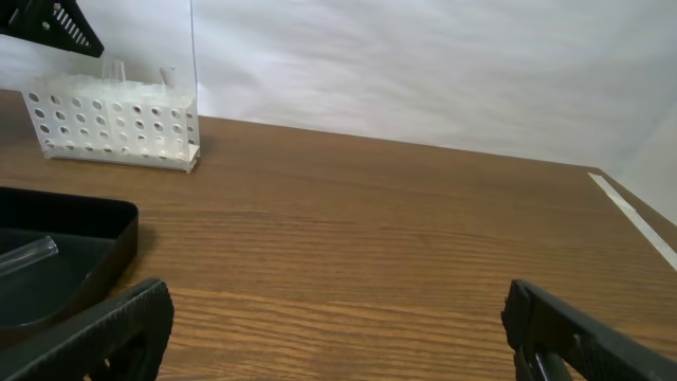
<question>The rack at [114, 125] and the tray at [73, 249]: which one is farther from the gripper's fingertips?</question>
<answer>the rack</answer>
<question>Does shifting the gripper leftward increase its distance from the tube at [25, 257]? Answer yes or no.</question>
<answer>no</answer>
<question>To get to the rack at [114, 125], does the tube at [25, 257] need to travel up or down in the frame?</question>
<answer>up</answer>
